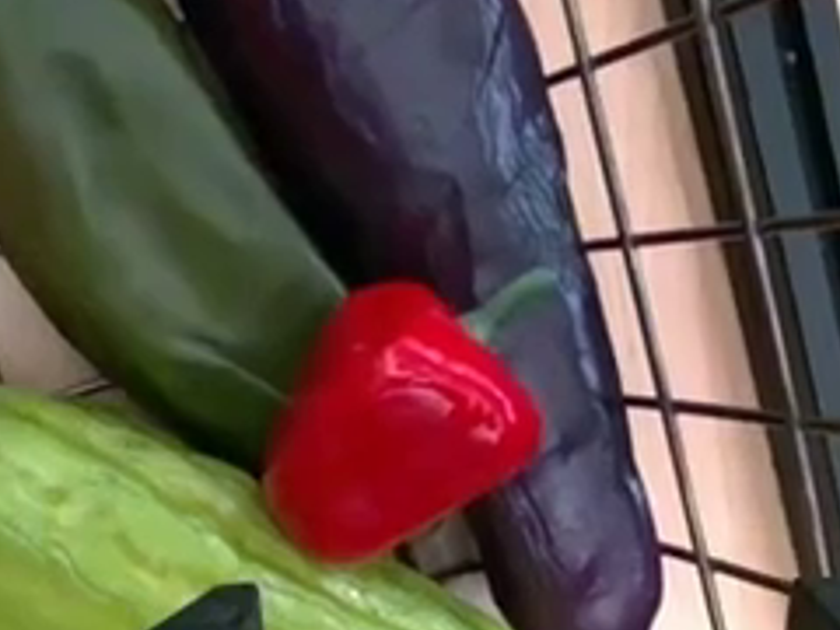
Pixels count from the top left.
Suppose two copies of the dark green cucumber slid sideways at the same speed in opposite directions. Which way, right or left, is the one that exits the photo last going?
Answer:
right
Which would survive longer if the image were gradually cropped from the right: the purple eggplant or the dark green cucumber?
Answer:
the dark green cucumber
